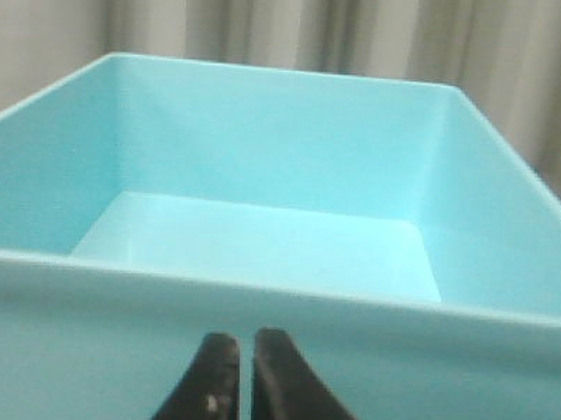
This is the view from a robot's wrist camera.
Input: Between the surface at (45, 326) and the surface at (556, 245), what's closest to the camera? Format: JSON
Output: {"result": "surface at (45, 326)"}
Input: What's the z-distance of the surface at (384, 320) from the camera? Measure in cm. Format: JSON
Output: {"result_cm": 19.1}
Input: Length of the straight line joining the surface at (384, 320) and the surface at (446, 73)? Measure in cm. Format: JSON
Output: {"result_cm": 52.8}
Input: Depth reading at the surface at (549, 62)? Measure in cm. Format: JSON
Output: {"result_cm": 63.8}
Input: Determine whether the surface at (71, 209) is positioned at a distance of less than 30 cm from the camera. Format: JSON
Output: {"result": false}
